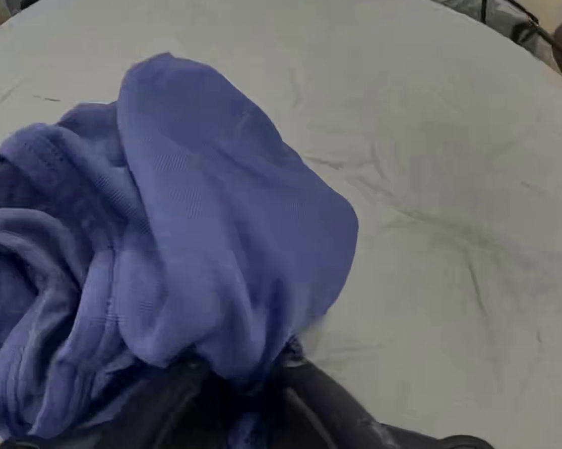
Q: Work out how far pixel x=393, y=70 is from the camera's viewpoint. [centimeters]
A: 27.0 centimeters
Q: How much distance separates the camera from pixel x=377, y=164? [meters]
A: 0.195 meters
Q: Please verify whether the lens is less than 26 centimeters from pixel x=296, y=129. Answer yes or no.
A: yes
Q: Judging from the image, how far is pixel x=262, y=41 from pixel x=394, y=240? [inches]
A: 10.2 inches
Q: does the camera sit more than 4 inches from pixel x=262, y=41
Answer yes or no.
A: yes
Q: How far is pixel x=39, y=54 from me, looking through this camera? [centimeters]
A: 28.1 centimeters
